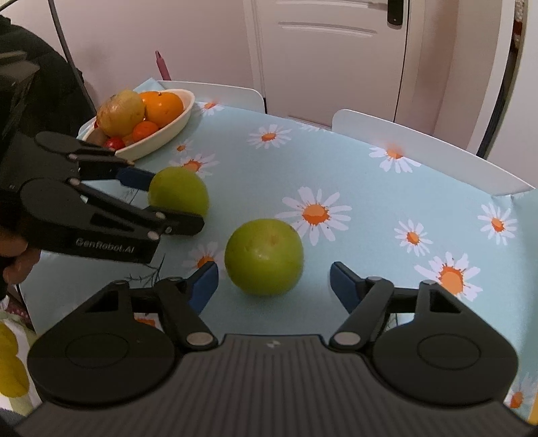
Prompt: I'd like to know the width of the green fruit at pixel (264, 249). I need it in m. A rough figure will do.
Response: 0.05

Prompt: Which is farther from the spot the photo was taken from, the light blue daisy-print cloth at pixel (365, 207) or the green fruit at pixel (264, 249)?
Response: light blue daisy-print cloth

